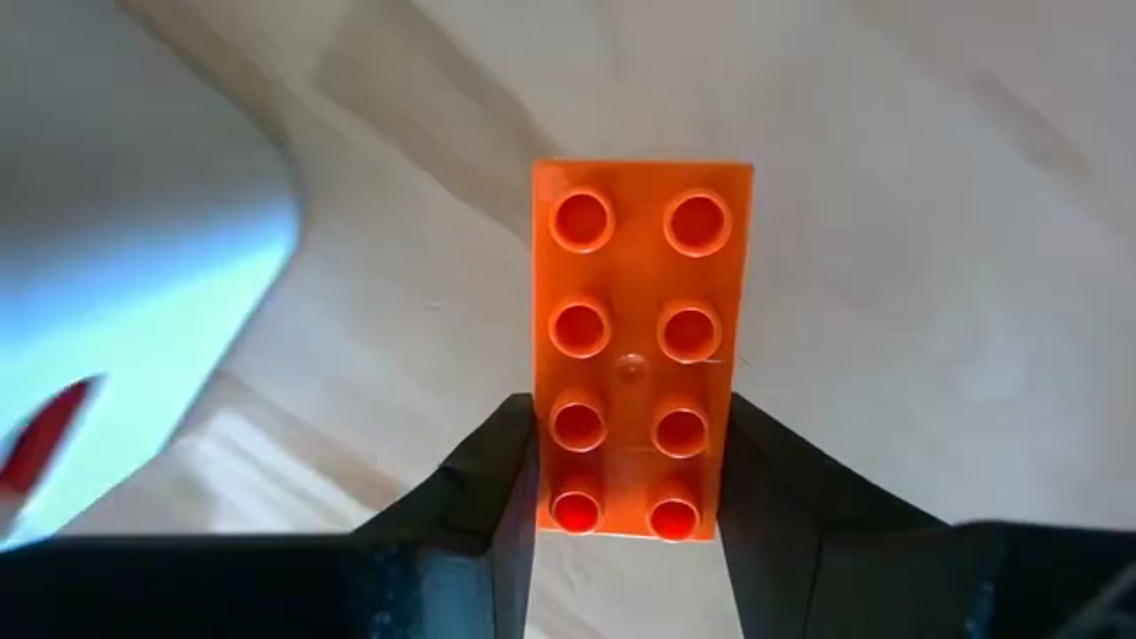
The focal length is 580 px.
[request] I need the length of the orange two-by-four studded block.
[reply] 59 millimetres
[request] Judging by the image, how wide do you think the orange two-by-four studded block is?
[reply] 30 millimetres
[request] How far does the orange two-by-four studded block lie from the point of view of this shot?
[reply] 81 millimetres
